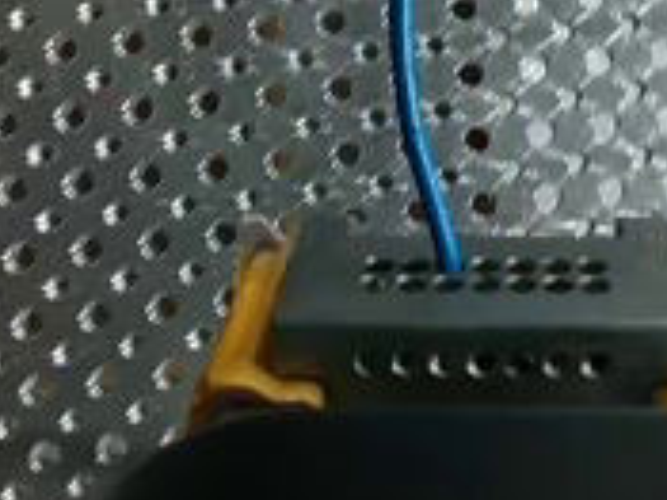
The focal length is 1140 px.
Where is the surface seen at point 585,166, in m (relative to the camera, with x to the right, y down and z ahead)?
(0.078, -0.026, 0.346)

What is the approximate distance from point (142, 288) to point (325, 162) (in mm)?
69

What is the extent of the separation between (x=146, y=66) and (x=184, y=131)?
2.3 centimetres

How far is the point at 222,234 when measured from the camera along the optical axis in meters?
0.366

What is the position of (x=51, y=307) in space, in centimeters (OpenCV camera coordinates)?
(-8.7, 1.8, 37.0)

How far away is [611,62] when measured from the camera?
0.342 metres

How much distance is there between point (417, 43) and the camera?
0.350 m

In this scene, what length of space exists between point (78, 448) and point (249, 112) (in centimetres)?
11.8

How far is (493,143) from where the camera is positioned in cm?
34.9

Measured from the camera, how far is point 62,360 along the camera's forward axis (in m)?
0.372

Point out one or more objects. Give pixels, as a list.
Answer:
- blue cable [405, 40]
- connector [470, 299]

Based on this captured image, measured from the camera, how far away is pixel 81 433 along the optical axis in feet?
1.219

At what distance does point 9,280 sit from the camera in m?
0.371

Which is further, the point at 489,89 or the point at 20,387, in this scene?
the point at 20,387

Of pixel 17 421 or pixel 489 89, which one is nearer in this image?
pixel 489 89

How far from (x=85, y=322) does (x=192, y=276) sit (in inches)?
1.40

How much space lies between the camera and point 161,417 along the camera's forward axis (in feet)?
1.209
